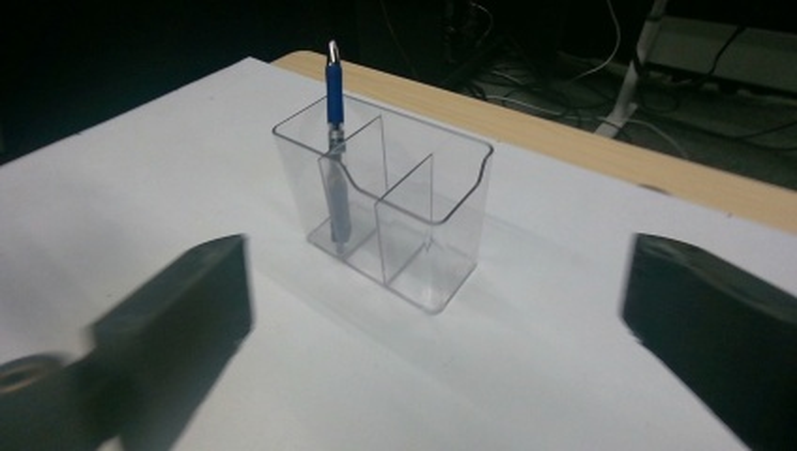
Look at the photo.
I'm about to grab the organizer. How wide is it in mm? Return JSON.
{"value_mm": 135}
How far back from the lens is the organizer in mm? Return JSON.
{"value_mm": 271}
What is the depth value of the pen at (335,173) in mm? Return JSON.
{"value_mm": 239}
